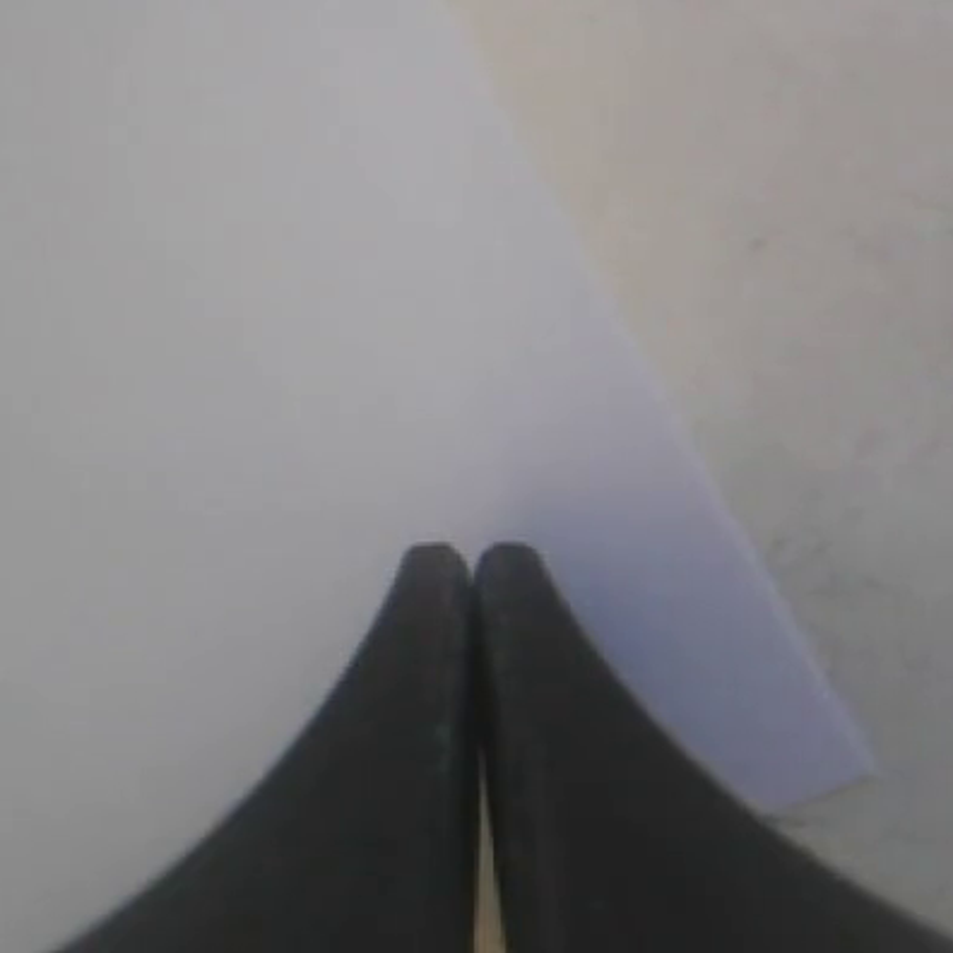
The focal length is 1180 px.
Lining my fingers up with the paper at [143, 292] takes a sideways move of 1.6 inches to the left.
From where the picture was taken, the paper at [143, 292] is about 6.0 inches away.
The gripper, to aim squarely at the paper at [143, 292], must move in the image up.
